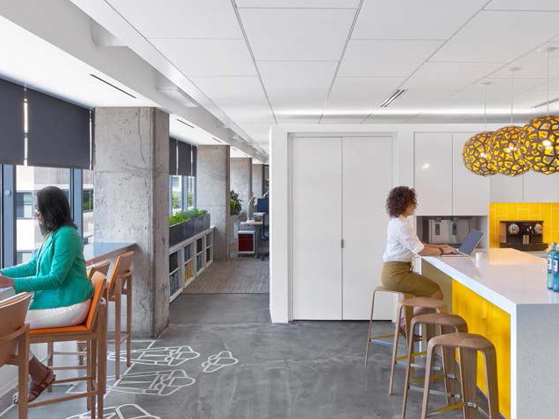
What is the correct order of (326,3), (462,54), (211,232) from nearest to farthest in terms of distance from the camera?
(326,3) → (462,54) → (211,232)

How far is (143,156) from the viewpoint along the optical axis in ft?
19.3

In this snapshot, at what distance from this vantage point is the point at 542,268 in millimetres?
4065

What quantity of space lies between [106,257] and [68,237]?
5.61ft

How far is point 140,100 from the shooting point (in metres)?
5.56

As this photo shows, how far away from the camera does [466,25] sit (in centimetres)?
338

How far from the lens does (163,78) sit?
5878 millimetres

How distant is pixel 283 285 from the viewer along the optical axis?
6.50m

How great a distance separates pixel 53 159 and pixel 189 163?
6208 mm

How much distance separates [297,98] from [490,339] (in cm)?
320

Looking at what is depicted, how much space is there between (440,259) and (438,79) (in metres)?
1.61

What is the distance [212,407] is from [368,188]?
11.3 feet

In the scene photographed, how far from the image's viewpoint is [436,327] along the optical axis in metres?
4.59

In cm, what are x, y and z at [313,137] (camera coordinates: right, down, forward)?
(40, -85, 657)

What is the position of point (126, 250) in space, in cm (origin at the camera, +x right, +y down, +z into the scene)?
(-161, 43, 577)

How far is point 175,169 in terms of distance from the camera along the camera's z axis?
10.1 metres

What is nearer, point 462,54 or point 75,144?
point 462,54

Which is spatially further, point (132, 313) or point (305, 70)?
point (132, 313)

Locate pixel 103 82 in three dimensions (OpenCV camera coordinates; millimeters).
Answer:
(-1490, -1070, 4657)

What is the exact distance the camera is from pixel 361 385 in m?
4.50

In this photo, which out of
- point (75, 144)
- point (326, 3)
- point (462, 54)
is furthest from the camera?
point (75, 144)

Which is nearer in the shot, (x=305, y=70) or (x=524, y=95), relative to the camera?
(x=305, y=70)

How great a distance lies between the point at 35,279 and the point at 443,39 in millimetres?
2991
